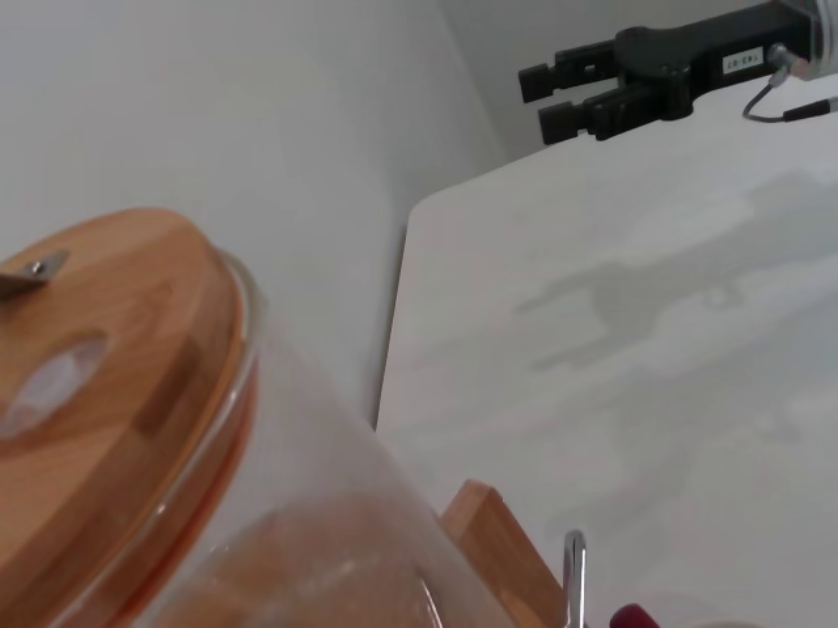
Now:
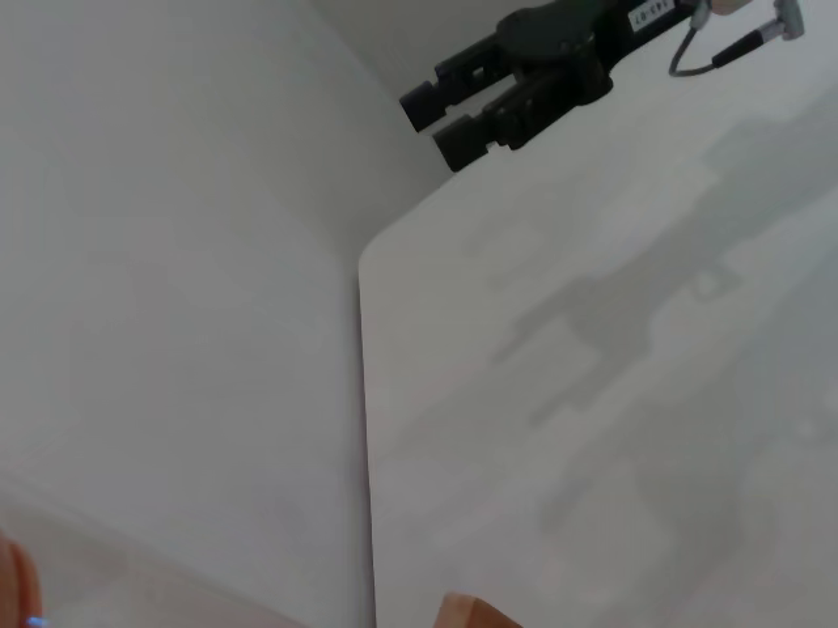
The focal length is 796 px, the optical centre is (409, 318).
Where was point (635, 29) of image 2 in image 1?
[725, 72]
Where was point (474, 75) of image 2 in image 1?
[586, 69]
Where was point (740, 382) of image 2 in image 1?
[718, 383]
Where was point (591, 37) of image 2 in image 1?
[687, 68]
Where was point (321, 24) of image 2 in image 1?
out of view
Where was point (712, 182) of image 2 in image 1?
[747, 215]
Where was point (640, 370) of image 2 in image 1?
[639, 354]
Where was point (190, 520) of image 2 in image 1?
hidden
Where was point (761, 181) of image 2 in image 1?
[788, 225]
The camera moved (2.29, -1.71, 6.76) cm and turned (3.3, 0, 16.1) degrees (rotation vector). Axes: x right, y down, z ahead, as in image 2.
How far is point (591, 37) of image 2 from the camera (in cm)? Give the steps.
Same point in image 1: (687, 68)
Lens distortion: small
Without the rotation = (687, 68) rotated by (-3.3, 0, -16.1) degrees = (609, 51)
Shift in x = 609 − 591 = 18 px
Pixels from centre = 609 − 409 = 200 px
Depth = (focal length × move right − pixels from centre × move ahead) / shift = (796 × 2.29 − 200 × 6.76) / 18 = (1822.84 − 1352) / 18 = 470.84 / 18 = 26.2 cm
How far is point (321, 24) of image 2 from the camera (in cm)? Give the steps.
Same point in image 1: out of view, so can't triangulate
Estimated depth ≈ 101.9 cm
